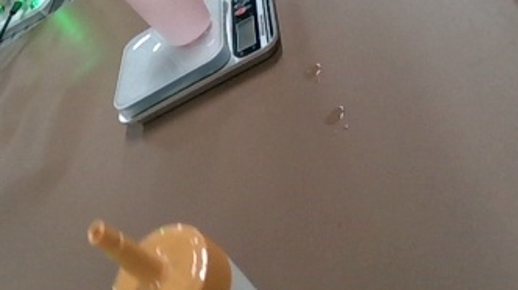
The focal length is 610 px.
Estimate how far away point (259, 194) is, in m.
0.500
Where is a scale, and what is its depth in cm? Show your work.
Pixel: (163, 75)
Opposite edges: (117, 89), (273, 7)
Apparent size = sqrt((273 - 117)^2 + (89 - 7)^2) = 176 px
Real size ≈ 19.7 cm
Depth = focal length * real size / apparent size = 610 * 19.7 / 176 = 68.3 cm
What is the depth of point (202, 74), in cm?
62.7
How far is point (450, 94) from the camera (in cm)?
45.3
